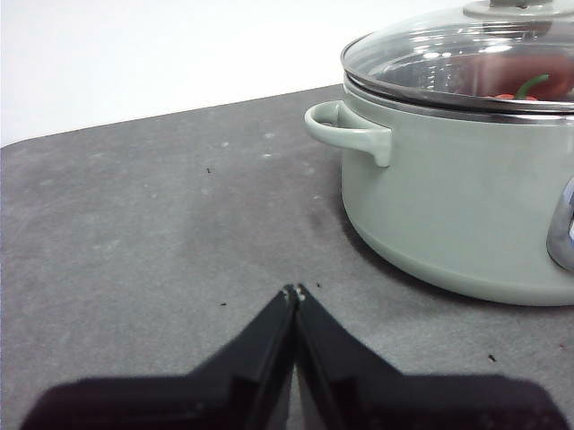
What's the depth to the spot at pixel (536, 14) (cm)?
24.5 cm, roughly.

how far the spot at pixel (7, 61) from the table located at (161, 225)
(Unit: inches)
It's about 17.9 in.

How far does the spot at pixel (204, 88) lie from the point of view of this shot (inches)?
The spot at pixel (204, 88) sits about 29.1 in away.

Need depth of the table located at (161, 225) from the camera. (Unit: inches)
Its depth is about 16.3 in.

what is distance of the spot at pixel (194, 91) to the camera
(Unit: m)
Close to 0.737 m.

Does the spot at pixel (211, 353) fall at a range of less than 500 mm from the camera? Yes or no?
Yes.

